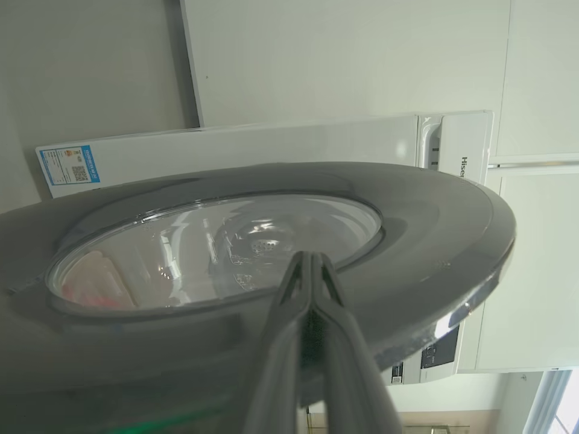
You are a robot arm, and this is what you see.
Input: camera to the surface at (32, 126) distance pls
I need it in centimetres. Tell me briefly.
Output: The depth of the surface at (32, 126) is 63.3 cm.
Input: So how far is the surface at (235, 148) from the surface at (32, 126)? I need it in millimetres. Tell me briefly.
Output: Straight-line distance, the surface at (235, 148) to the surface at (32, 126): 472 mm.
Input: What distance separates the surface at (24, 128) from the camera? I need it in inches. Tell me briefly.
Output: The range from the camera to the surface at (24, 128) is 24.4 in.
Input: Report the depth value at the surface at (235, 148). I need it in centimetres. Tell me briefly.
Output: The surface at (235, 148) lies at roughly 47.1 cm from the camera.
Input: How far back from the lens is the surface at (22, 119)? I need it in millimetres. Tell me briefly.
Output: The surface at (22, 119) has a depth from the camera of 622 mm.
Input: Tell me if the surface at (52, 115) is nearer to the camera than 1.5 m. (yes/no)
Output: yes
